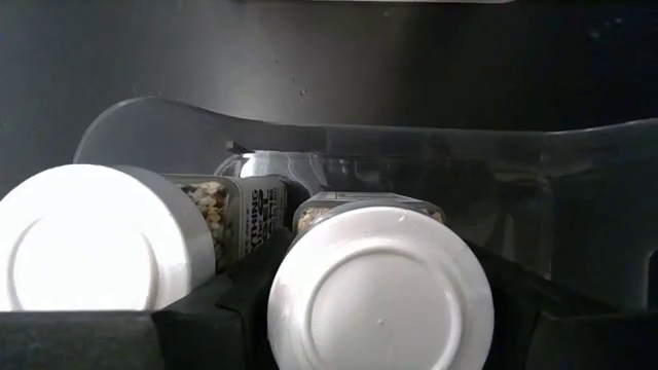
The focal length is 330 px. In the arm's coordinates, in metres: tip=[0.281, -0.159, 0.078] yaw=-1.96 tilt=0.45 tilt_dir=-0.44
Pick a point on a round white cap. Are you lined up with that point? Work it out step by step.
Round white cap: at (380, 306)
Spot straight below the gripper: (362, 246)
Gap right in the picture ≈ -0.001 m
Gap up in the picture ≈ -0.008 m
Picture right, in the arm's axes = (cos(yaw), sin(yaw)) = (cos(-1.96), sin(-1.96)) = (-0.379, -0.925)
Picture up, in the arm's axes = (-sin(yaw), cos(yaw)) = (0.925, -0.379)
Move = gap right · picture right + gap up · picture up = -0.001 · (-0.379, -0.925) + (-0.008) · (0.925, -0.379) = (-0.007, 0.004) m
New position = tip + move = (0.281, -0.159) + (-0.007, 0.004) = (0.274, -0.155) m
Length of the move = √((-0.007)² + 0.004²) = 0.008 m
Lined up (within 0.02 m)? 0.008 < 0.02, so yes
